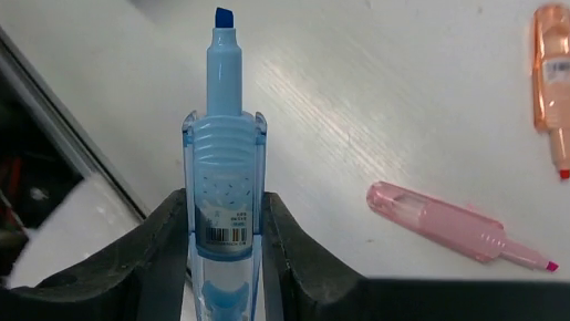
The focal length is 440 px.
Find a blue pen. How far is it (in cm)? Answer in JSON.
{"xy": [226, 140], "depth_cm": 13.8}
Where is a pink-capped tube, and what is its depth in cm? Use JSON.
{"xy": [467, 233], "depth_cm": 27.2}
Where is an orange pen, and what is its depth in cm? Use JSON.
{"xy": [558, 86], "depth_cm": 26.7}
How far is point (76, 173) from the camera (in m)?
0.385
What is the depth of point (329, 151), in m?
0.320
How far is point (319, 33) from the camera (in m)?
0.339
